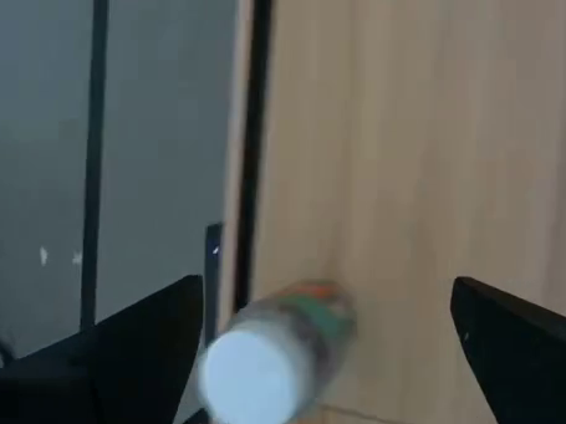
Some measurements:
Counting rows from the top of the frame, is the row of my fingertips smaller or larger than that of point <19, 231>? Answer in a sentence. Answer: The row number is larger for the fingertips.
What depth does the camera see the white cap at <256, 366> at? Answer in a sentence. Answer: I'd estimate 0.174 m.
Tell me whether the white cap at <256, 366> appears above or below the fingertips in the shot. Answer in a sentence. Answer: The white cap at <256, 366> appears below the fingertips in the shot.
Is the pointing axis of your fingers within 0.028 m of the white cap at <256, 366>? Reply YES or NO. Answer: NO
